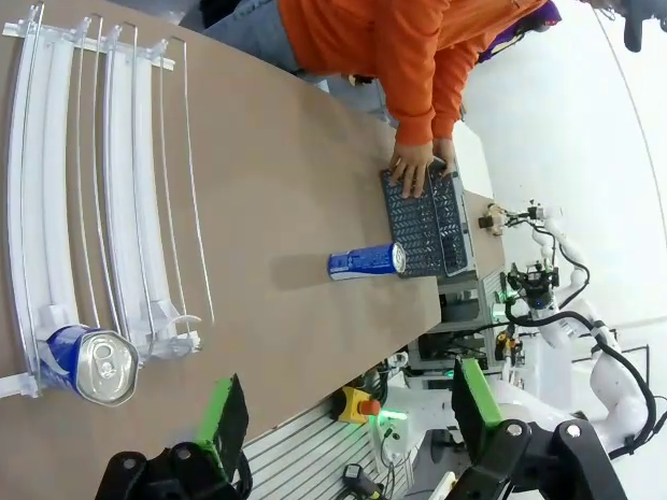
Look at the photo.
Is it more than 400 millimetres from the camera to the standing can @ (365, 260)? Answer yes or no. Yes
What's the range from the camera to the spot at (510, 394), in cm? ~81.7 centimetres
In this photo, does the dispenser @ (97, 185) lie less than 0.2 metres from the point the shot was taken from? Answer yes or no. No
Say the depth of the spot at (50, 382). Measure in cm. ~27.7 centimetres
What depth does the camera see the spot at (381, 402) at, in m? ~0.999 metres
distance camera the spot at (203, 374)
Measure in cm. ~44.2 centimetres
